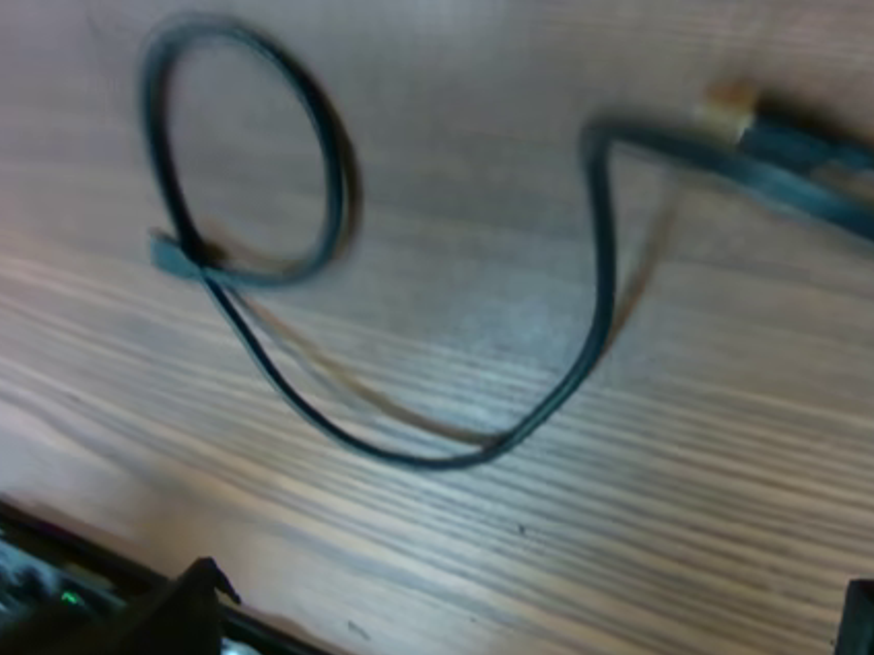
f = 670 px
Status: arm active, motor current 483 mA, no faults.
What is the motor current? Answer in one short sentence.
The motor current is 483 mA.
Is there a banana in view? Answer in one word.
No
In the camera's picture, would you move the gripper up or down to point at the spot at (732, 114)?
Up
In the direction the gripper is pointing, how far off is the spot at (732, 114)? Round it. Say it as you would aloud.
Eleven centimetres
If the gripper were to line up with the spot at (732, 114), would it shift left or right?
Right
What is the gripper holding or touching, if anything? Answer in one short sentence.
The gripper doesn't appear to be holding or touching anything.
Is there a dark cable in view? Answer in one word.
Yes
